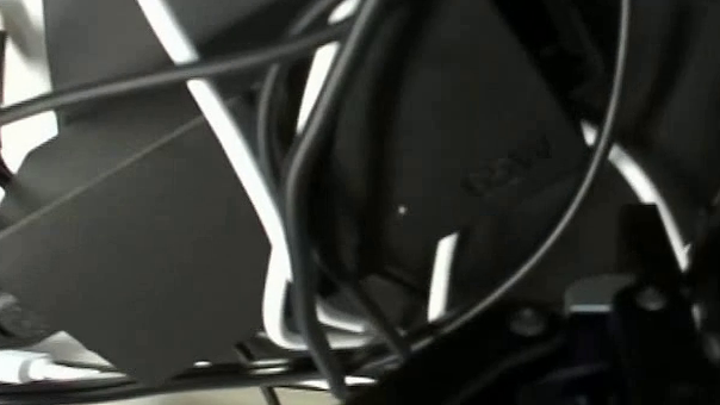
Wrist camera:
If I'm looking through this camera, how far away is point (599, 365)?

11.9 cm

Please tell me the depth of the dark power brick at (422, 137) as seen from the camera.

16.5 cm

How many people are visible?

None are visible.

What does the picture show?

A close-up of tangled black and white cables lying over dark, flat-sided objects.

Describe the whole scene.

Black and white cables loop and cross over dark objects with flat surfaces, one of which has faint raised lettering. A white plug-like end sits at the lower left, and a dark mechanical part with screw-like shiny spots is at the lower right. The image is dim and blurry, with bright patches showing along the left edge.

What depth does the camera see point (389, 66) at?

15.4 cm

